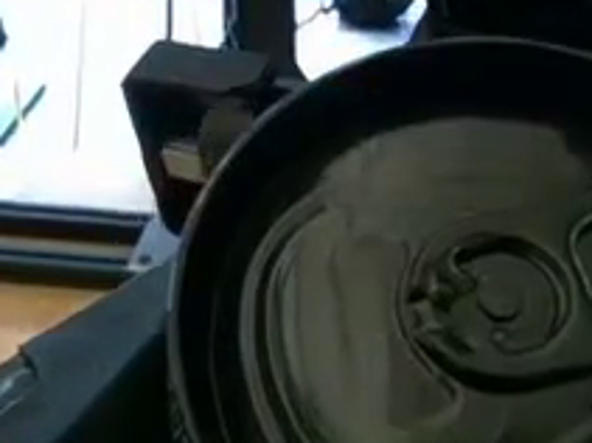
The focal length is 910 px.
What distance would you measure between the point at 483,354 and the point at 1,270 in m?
0.65

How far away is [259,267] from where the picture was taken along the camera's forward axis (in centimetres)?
8.5

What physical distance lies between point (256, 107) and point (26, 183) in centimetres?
62.7

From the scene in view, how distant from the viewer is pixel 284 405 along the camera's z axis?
0.262ft

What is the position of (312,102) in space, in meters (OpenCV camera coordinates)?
(0.002, -0.012, 0.087)

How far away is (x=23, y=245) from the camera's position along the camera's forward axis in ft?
2.34

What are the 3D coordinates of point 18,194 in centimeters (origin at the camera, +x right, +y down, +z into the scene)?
(-22.9, -2.4, 76.9)

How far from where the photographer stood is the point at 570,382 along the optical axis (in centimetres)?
7.7

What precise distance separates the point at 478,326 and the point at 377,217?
14 millimetres

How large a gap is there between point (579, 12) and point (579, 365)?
10.9 cm

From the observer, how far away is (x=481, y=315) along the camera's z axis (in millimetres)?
80

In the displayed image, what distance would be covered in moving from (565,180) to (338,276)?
0.02 m

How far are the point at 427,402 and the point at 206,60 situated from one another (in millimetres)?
136

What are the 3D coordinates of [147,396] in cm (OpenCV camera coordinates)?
(-1.2, 1.5, 8.0)

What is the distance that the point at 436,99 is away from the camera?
8.8 cm

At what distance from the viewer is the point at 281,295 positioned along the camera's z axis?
83mm

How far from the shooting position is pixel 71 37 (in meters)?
3.34

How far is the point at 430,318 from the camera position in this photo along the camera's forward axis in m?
0.08
